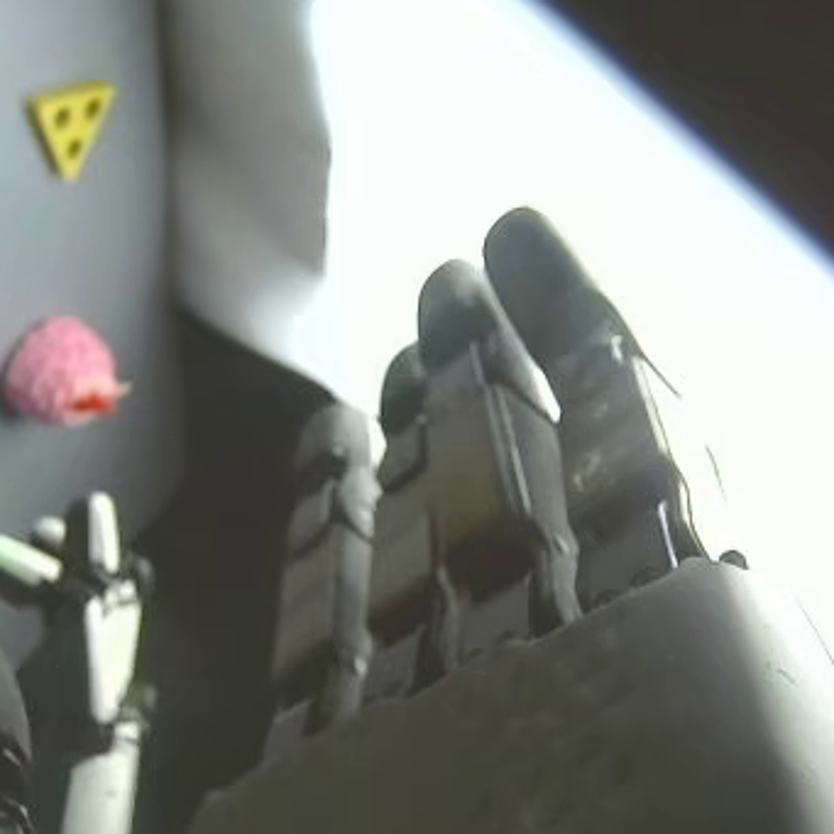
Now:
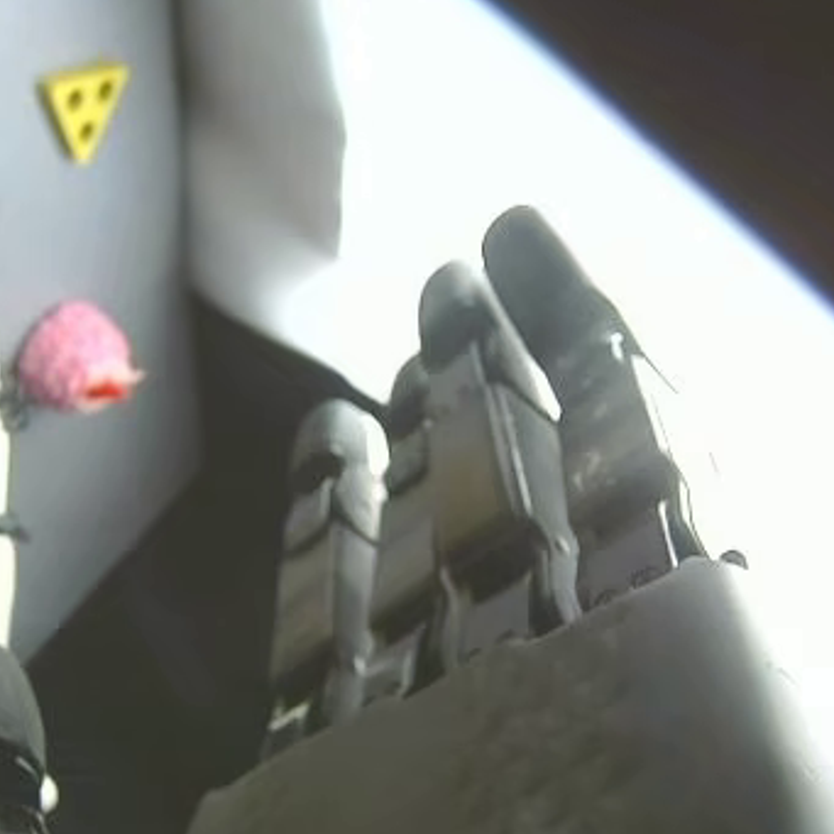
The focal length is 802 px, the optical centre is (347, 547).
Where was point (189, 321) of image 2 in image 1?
[174, 335]
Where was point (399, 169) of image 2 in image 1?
[382, 188]
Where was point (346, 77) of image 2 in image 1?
[329, 97]
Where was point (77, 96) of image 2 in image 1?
[64, 114]
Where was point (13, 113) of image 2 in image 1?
[1, 131]
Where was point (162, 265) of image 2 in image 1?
[149, 279]
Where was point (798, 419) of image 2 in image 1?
[773, 432]
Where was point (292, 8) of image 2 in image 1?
[276, 30]
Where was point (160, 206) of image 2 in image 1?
[147, 222]
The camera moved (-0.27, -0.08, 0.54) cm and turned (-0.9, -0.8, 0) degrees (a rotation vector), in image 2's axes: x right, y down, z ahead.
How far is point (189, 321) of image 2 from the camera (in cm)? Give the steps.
Same point in image 1: (174, 335)
Lens distortion: small
Without the rotation = (174, 335) rotated by (0.9, 0.8, 0) degrees = (185, 322)
Parallax in x = 185 - 189 = -4 px, too small to triangulate
Estimated depth ≈ 66.7 cm
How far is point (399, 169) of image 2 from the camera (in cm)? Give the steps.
Same point in image 1: (382, 188)
Lens distortion: small
Without the rotation = (382, 188) rotated by (0.9, 0.8, 0) degrees = (394, 173)
Parallax in x = 394 - 399 = -5 px, too small to triangulate
Estimated depth ≈ 44.7 cm
